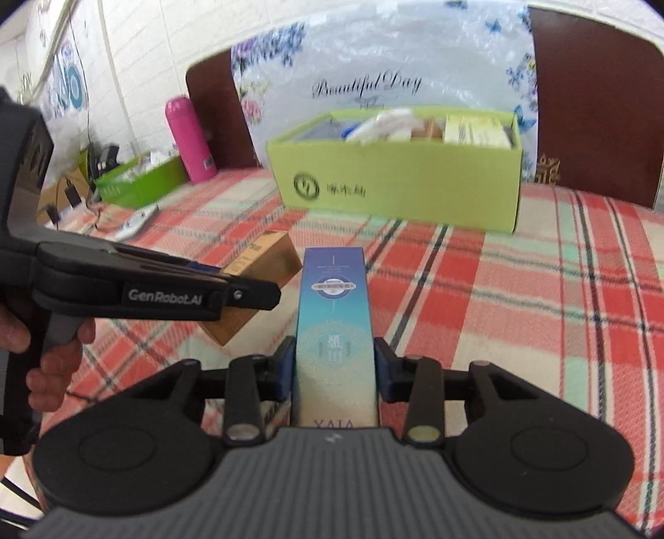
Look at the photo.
If you measured from the camera, would the blue carton @ (334, 332) or the green tray @ (137, 183) be closer?
The blue carton
How much distance separates the camera from point (342, 290) in inches?
5.9 inches
How far does the camera sit from the pink bottle @ (189, 141) in inches?
21.3 inches
Depth reading at point (433, 92) in inches?
13.4 inches
Which one is more in the foreground, point (118, 61) or point (493, 354)?
Point (493, 354)
